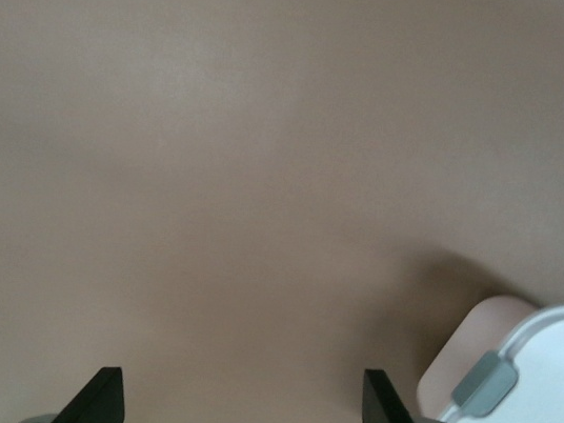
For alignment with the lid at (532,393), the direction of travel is right.
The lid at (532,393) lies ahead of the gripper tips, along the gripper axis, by 21 cm.
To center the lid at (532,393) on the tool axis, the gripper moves 26 cm right and 11 cm down.
